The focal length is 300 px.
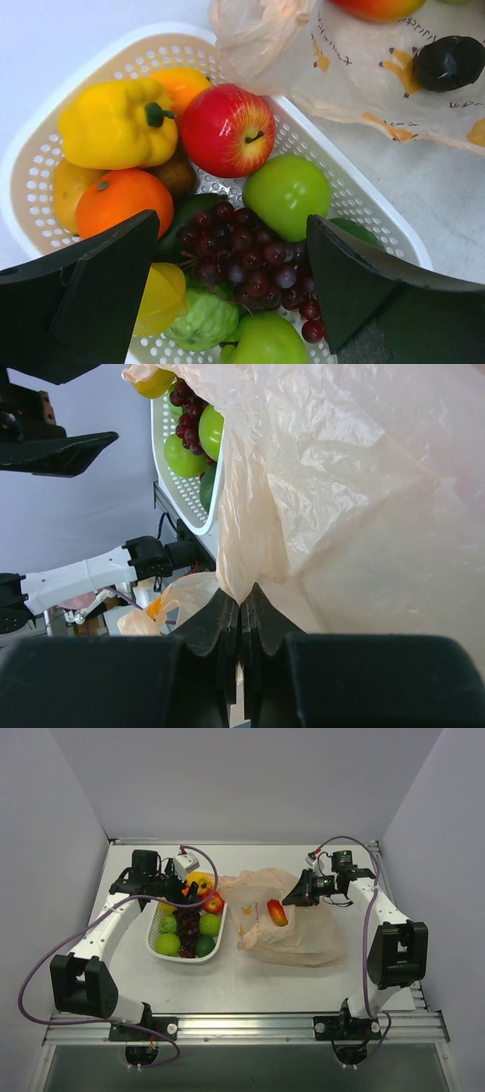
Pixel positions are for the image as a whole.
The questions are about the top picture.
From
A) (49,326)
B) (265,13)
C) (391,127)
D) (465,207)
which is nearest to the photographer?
(49,326)

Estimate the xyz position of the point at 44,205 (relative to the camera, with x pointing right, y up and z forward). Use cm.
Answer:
(-18.0, -1.9, 27.1)

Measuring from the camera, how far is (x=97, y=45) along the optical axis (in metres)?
0.34

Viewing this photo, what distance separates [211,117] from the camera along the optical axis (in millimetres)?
226

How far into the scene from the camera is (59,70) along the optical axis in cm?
33.8

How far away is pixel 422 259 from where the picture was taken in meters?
0.24

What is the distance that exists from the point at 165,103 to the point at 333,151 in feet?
0.47

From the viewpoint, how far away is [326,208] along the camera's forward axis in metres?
0.27

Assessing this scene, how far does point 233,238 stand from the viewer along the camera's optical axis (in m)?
0.26

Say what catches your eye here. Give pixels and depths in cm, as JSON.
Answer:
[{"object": "bumpy green fruit", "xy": [202, 318], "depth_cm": 24.8}, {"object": "red apple", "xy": [228, 129], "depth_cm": 22.5}, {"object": "purple grapes", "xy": [242, 242], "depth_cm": 25.1}, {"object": "green apple", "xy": [286, 193], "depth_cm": 25.0}]

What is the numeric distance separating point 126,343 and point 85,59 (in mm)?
334

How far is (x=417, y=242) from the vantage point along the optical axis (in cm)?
24.3

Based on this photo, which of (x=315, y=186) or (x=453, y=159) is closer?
(x=315, y=186)

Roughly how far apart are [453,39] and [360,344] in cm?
33.2

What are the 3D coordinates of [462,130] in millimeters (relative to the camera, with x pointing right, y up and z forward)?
(245, 61, 326)

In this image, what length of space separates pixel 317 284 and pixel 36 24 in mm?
412

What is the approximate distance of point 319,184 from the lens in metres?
0.26

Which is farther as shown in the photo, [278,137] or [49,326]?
[278,137]
